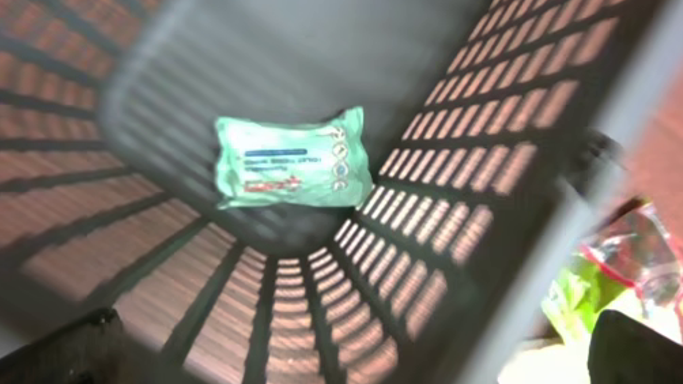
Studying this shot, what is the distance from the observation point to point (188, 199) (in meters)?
0.373

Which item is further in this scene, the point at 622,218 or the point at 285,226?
the point at 622,218

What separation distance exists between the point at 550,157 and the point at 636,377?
110mm

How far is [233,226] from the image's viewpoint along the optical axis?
375mm

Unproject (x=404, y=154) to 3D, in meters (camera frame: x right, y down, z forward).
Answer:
(0.050, -0.030, 0.351)

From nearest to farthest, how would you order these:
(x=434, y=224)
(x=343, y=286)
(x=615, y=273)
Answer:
(x=434, y=224)
(x=343, y=286)
(x=615, y=273)

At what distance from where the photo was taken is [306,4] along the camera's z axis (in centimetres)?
38.9

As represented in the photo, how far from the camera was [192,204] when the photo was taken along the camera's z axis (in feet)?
1.220

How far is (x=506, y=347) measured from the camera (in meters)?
0.146

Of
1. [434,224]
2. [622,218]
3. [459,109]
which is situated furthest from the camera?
[622,218]

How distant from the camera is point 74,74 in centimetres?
33.0

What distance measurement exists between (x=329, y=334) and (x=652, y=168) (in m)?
0.428

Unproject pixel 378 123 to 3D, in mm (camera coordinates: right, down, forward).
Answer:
(34, -62, 396)

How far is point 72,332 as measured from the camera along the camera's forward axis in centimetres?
8.0

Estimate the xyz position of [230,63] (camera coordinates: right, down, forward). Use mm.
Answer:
(-96, -112, 381)

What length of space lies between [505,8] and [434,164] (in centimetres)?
15.9

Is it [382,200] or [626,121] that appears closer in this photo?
[626,121]

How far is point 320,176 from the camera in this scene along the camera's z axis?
14.24 inches

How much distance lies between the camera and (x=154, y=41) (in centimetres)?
37.2

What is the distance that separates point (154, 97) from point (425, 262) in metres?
0.280

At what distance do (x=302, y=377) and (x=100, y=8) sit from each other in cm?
29.2

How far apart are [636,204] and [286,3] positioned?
417 millimetres

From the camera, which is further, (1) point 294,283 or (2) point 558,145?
(1) point 294,283
